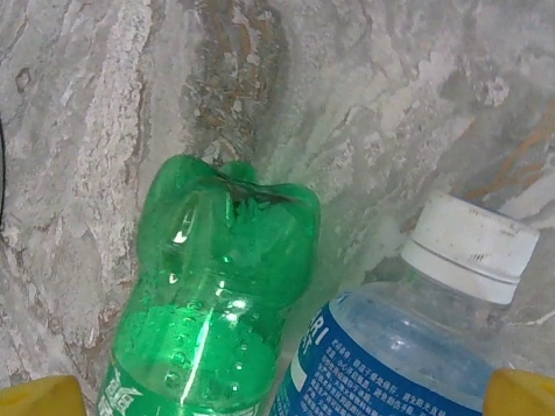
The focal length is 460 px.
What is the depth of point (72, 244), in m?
0.238
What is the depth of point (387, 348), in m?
0.110
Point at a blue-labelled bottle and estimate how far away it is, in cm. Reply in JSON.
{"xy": [395, 399], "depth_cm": 10.5}
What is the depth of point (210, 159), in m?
0.197
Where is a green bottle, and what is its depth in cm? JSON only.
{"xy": [210, 329], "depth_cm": 13.7}
